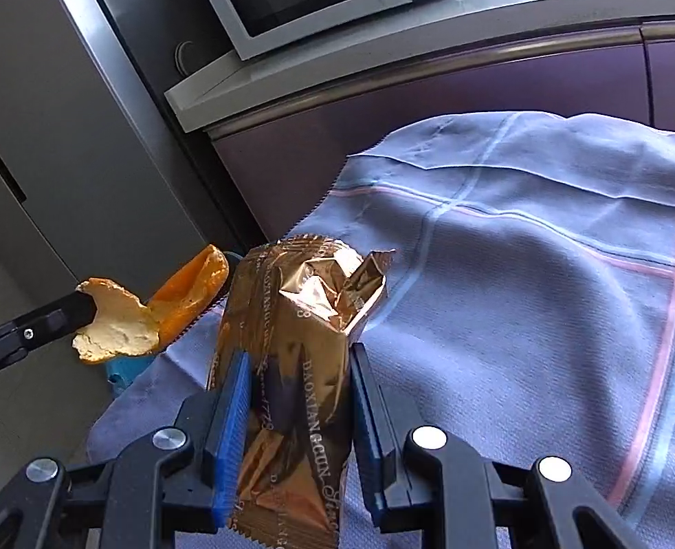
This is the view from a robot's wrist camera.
Let me know whether the gold wrapper at pixel x=300, y=366 is farther from the camera than 20 centimeters. Yes or no?
no

Let me know whether pixel x=566, y=345 is farther from the camera than 40 centimeters. Yes or no?
no

Let me know whether pixel x=34, y=54 is farther from the camera than 23 centimeters. Yes or no?
yes

